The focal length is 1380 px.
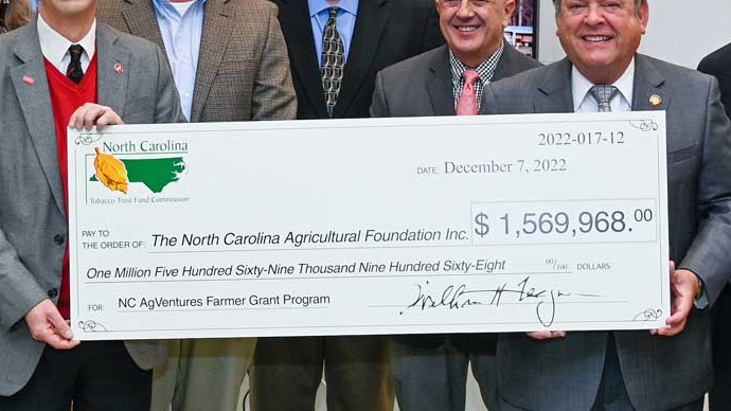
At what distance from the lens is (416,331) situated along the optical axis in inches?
111

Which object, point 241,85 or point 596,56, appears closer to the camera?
point 596,56

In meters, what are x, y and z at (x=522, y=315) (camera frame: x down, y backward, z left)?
(0.22, -2.75, -0.32)

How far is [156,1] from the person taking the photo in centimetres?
345

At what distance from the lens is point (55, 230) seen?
2.85 meters

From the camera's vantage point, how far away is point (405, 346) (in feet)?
11.5

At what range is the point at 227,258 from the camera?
282cm

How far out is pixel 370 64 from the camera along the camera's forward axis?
3.72 metres

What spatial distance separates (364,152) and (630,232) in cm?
57

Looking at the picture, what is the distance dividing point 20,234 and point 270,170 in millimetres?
532

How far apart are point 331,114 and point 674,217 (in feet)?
3.77

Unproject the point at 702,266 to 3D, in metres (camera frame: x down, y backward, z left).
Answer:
(0.12, -2.76, -0.68)

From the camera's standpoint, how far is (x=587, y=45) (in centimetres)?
281

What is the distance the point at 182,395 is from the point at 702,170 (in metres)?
1.40

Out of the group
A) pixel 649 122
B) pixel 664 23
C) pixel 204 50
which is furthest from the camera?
pixel 664 23

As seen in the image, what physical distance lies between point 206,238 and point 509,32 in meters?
2.51

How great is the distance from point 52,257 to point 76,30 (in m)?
0.49

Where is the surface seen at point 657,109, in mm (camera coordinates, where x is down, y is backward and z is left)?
(-195, -2810, -596)

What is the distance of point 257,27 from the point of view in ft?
11.2

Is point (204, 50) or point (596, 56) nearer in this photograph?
point (596, 56)

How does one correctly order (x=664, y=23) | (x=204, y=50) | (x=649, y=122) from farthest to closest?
(x=664, y=23)
(x=204, y=50)
(x=649, y=122)

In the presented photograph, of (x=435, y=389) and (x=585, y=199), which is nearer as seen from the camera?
(x=585, y=199)

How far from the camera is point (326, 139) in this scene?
2.85m
